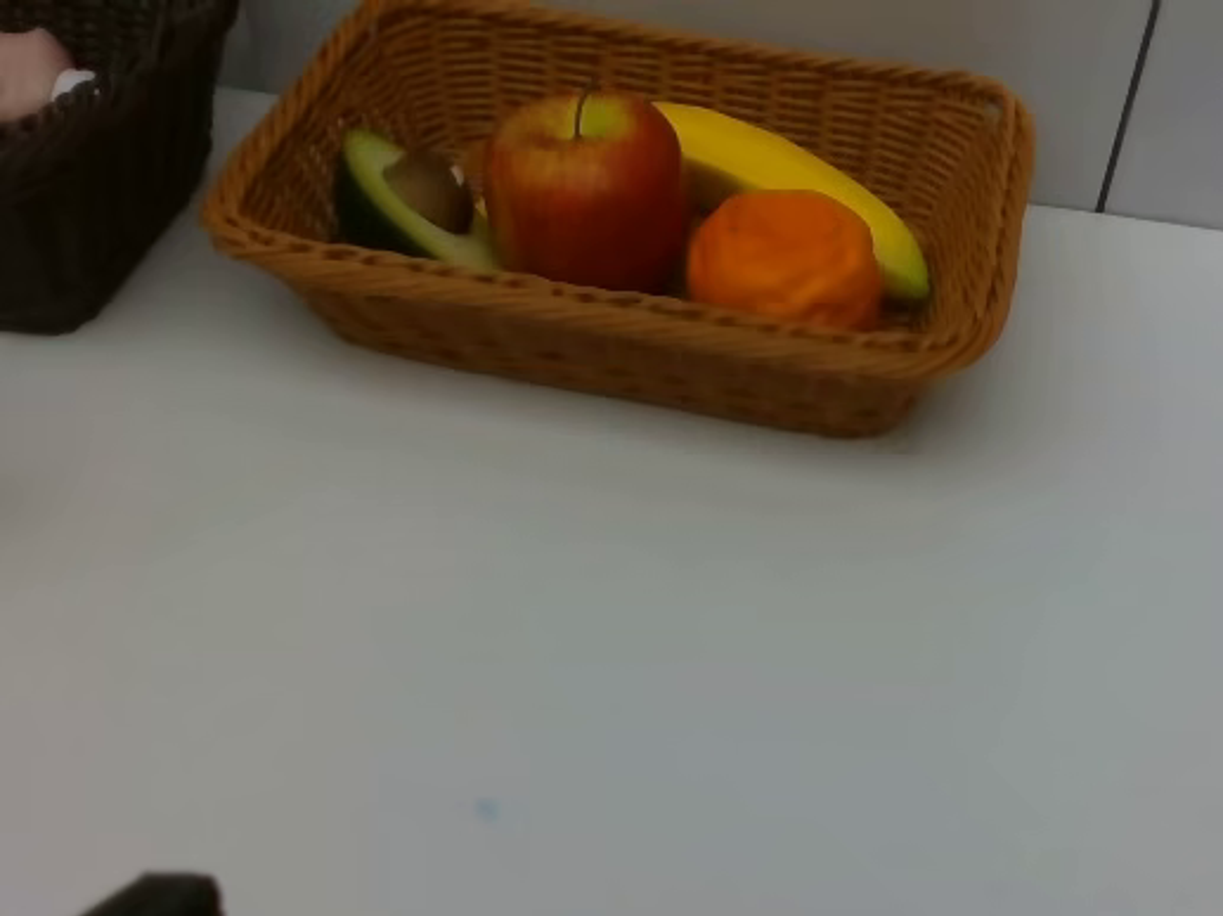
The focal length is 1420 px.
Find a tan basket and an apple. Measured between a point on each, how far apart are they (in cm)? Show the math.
Tan basket: at (989, 164), depth ≈ 58.5 cm
Apple: at (585, 190), depth ≈ 52.5 cm
Offset in the image plane ≈ 16.1 cm
Depth offset = 58.5 - 52.5 = 6.0 cm
Distance = √(offset in the image plane² + depth offset²) = √(16.1² + 6.0²) = 17.2 cm
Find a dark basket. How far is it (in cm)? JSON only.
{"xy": [95, 164], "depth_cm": 53.1}
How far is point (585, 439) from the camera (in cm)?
55.3
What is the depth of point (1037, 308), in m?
0.626
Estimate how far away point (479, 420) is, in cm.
55.7
